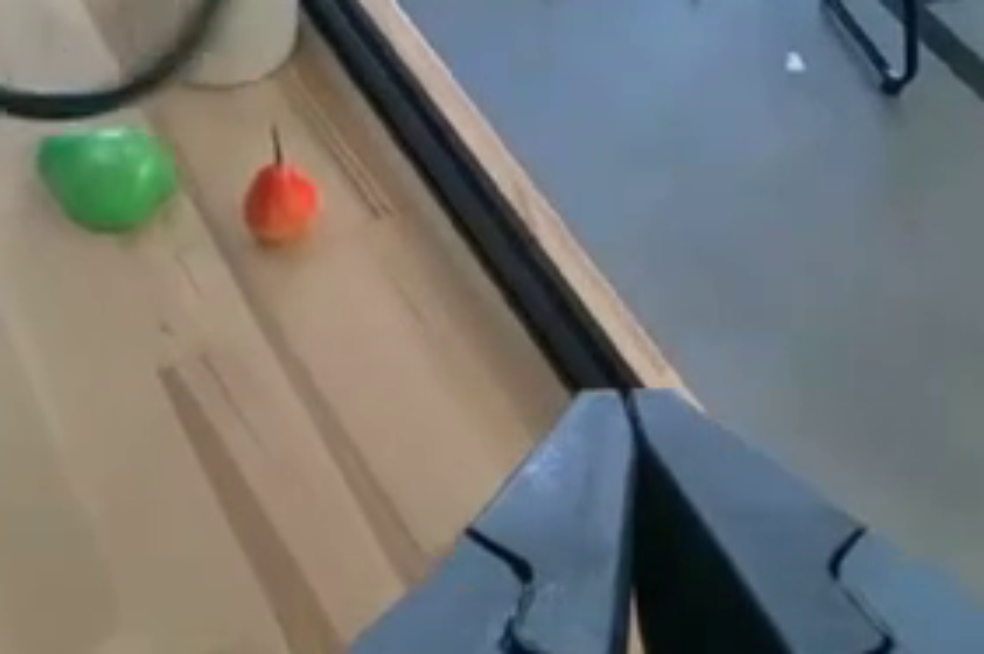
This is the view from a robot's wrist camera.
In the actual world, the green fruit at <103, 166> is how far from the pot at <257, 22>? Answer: 96 mm
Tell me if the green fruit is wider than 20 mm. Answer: yes
